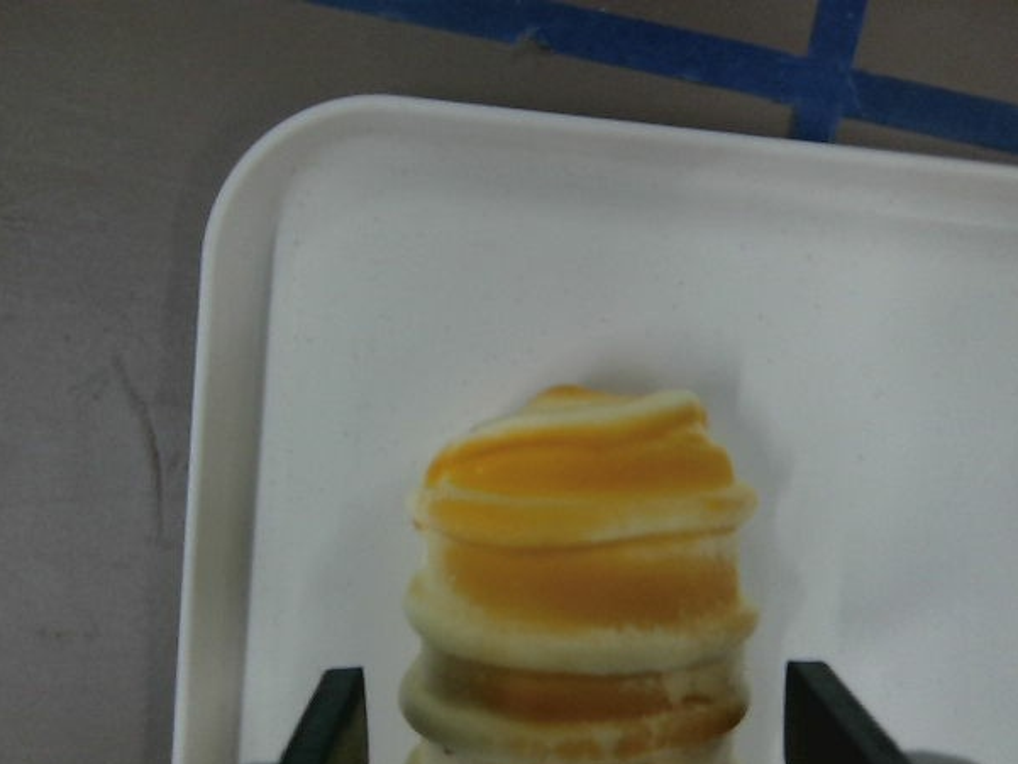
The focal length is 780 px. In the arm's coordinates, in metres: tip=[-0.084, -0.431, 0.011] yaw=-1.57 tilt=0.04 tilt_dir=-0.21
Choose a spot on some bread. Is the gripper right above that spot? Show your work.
Bread: pixel (578, 575)
Spot straight below the gripper: (572, 695)
Error right in the image ≈ -0.001 m
Error up in the image ≈ 0.032 m
Image right, in the arm's axes = (cos(yaw), sin(yaw)) = (cos(-1.57), sin(-1.57)) = (0.001, -1.000)
Image up, in the arm's axes = (-sin(yaw), cos(yaw)) = (1.000, 0.001)
Move = error right * image right + error up * image up = -0.001 * (0.001, -1.000) + 0.032 * (1.000, 0.001) = (0.032, 0.001) m
New position = tip + move = (-0.084, -0.431) + (0.032, 0.001) = (-0.052, -0.430) m
Distance to move = sqrt(0.032^2 + 0.001^2) = 0.032 m
Lined up (within 0.02 m)? 0.032 >= 0.02, so no
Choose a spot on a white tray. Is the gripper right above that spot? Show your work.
White tray: pixel (476, 254)
Spot straight below the gripper: (572, 695)
Error right in the image ≈ -0.019 m
Error up in the image ≈ 0.091 m
Image right, in the arm's axes = (cos(yaw), sin(yaw)) = (cos(-1.57), sin(-1.57)) = (0.001, -1.000)
Image up, in the arm's axes = (-sin(yaw), cos(yaw)) = (1.000, 0.001)
Move = error right * image right + error up * image up = -0.019 * (0.001, -1.000) + 0.091 * (1.000, 0.001) = (0.091, 0.019) m
New position = tip + move = (-0.084, -0.431) + (0.091, 0.019) = (0.007, -0.412) m
Distance to move = sqrt(0.091^2 + 0.019^2) = 0.093 m
Lined up (within 0.02 m)? 0.093 >= 0.02, so no
